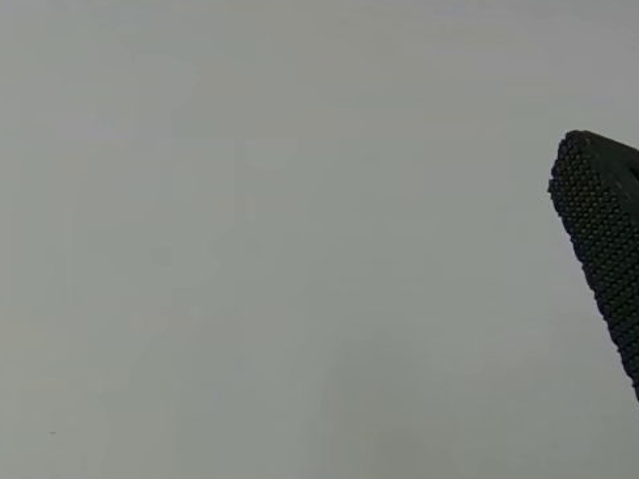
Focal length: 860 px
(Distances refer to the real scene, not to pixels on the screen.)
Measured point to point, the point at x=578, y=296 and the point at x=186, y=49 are 18.2 cm apart.
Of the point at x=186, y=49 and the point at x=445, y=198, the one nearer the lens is the point at x=445, y=198.
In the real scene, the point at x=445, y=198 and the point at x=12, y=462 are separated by 16.9 cm, point to point.
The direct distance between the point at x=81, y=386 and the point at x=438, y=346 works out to 10.5 cm.
